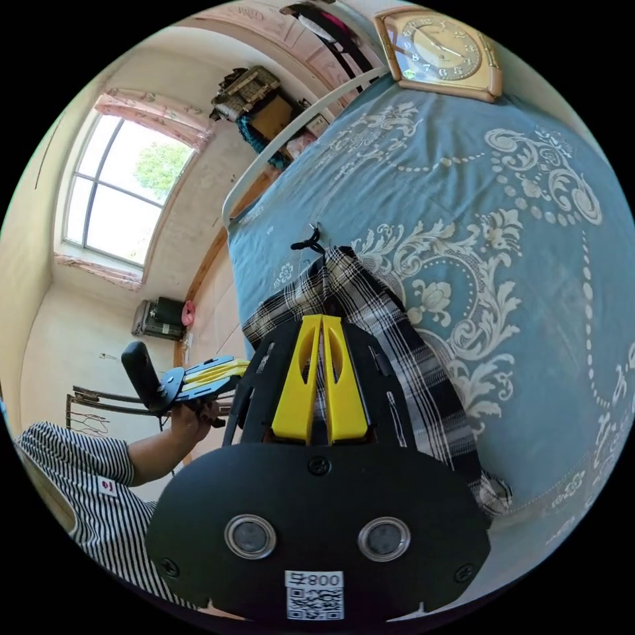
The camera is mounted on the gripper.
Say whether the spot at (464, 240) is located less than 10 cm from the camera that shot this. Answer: Nope.
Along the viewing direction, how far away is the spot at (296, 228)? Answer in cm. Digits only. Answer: 46.1
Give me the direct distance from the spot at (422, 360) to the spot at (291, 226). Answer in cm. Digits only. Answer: 46.4
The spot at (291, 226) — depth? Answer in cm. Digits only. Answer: 47.8
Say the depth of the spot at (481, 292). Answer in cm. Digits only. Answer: 18.6
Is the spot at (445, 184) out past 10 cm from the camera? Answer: Yep.
